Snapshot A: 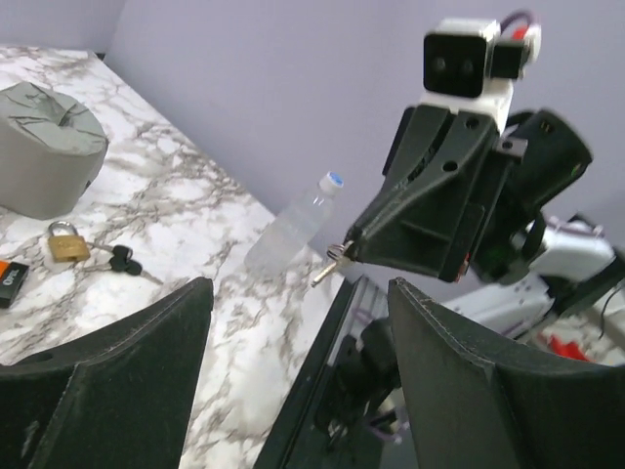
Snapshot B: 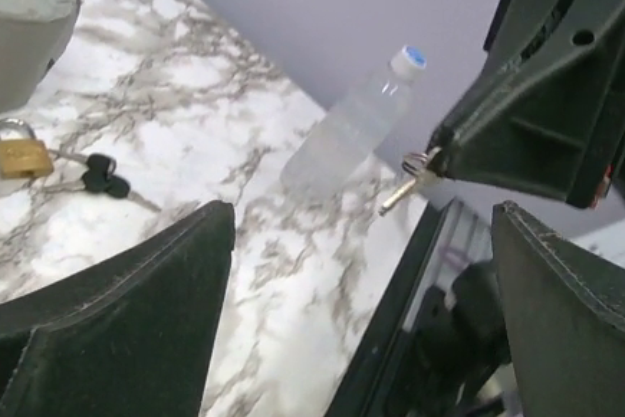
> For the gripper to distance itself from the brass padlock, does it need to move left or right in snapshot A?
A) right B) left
A)
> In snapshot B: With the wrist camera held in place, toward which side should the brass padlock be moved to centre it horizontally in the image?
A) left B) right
B)
